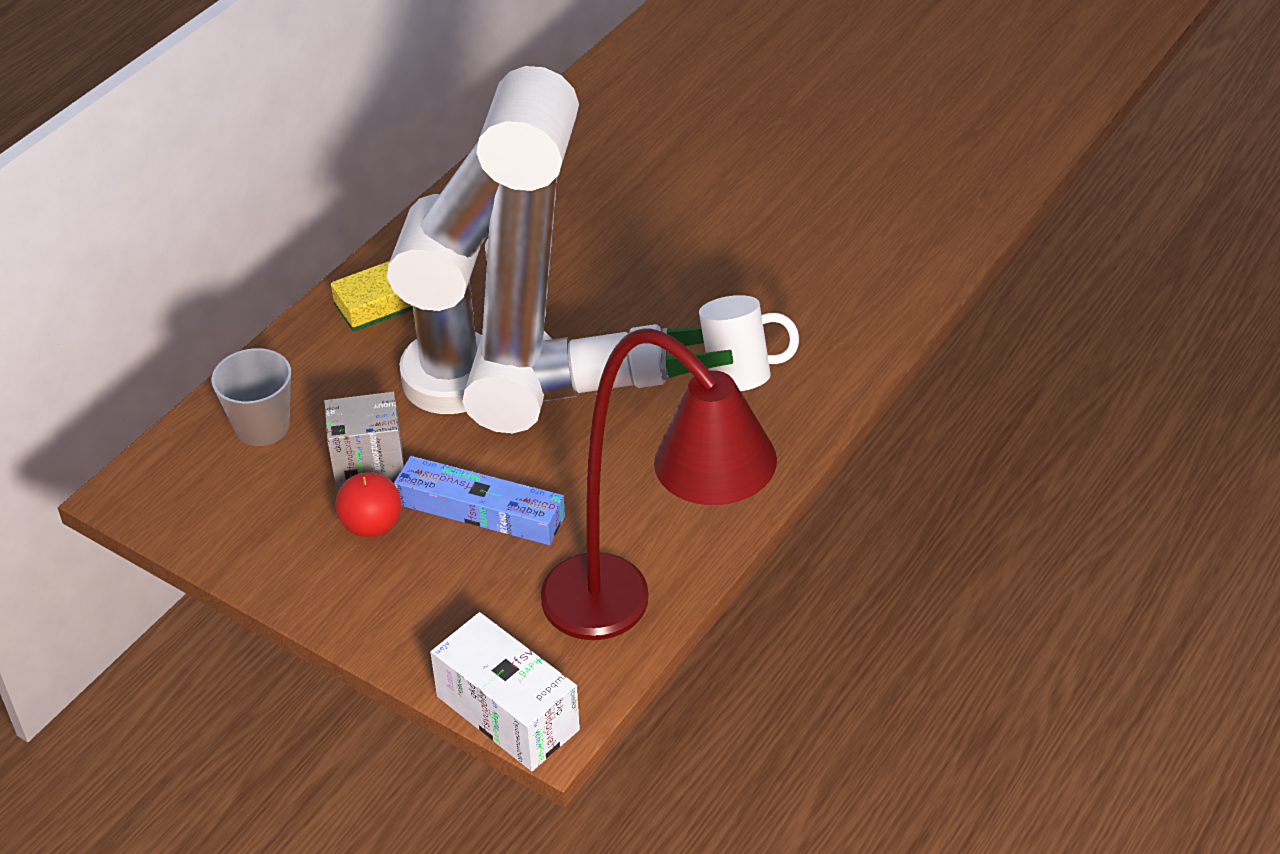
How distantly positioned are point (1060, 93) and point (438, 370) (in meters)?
0.969

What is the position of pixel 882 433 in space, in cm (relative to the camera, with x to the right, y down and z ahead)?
(37.1, 1.0, 305.4)

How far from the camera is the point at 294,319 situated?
236.2 cm

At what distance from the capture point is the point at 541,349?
2.166 meters

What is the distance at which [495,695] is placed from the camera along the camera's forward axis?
1880mm

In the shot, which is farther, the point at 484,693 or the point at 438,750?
the point at 438,750

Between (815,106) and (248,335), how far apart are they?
831 mm

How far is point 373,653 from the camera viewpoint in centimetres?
201.0

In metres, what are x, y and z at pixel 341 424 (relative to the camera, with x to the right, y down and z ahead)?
(-0.317, -0.003, 2.120)

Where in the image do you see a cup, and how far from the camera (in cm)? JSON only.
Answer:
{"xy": [255, 394], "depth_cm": 224.2}

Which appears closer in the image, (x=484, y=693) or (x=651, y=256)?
(x=484, y=693)

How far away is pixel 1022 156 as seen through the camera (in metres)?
2.558

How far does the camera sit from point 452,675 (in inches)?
75.32

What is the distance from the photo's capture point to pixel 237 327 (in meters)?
2.706

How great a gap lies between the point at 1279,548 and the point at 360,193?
141.5 cm

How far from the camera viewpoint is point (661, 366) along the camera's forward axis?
213.0cm

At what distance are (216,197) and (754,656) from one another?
95.2 centimetres

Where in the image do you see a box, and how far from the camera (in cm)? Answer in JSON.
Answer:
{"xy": [364, 436], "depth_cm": 211.2}

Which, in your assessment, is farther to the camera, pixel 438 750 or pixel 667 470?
pixel 438 750
